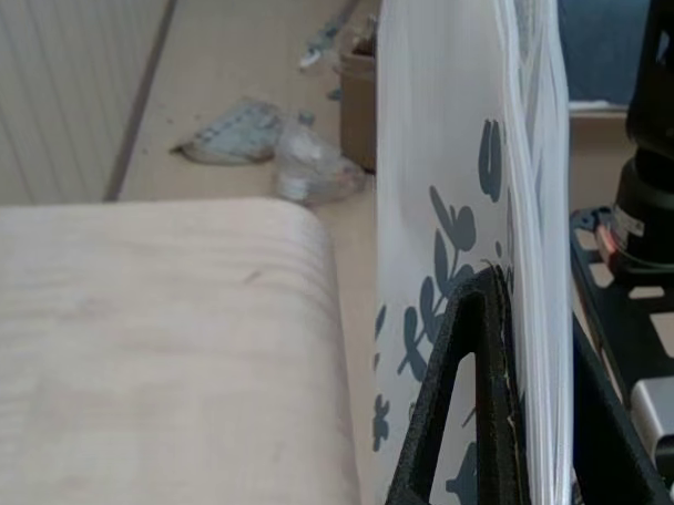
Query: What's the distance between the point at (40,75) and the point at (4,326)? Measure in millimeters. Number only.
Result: 1012
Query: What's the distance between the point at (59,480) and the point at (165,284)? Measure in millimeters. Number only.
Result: 109
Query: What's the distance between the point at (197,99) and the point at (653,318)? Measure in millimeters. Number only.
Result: 1598
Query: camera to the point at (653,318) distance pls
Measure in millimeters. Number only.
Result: 549
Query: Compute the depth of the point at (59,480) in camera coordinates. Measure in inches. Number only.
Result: 11.2
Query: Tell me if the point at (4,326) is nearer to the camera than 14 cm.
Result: No
